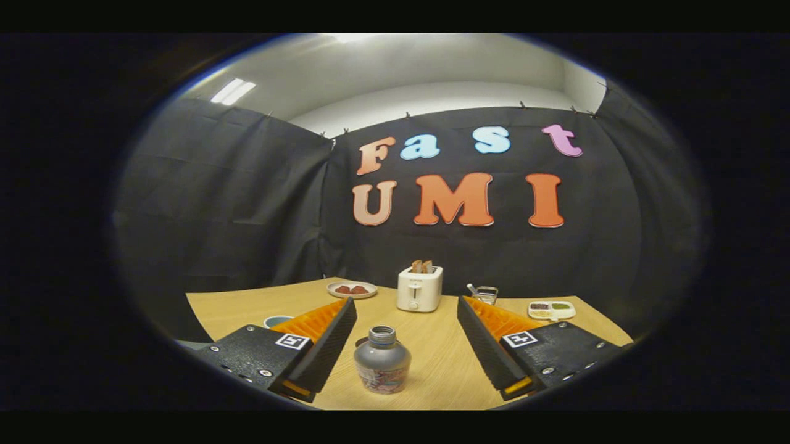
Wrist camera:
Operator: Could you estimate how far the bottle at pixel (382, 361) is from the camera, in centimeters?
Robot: 16.2 centimeters.
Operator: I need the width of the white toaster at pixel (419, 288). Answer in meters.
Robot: 0.137 meters.
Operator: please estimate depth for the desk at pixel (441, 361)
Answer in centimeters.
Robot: 30.6 centimeters.
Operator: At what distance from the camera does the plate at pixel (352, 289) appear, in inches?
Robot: 31.6 inches.
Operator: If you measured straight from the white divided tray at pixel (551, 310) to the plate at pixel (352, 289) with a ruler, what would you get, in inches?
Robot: 30.1 inches.
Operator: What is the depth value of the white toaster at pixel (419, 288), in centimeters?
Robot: 57.7 centimeters.
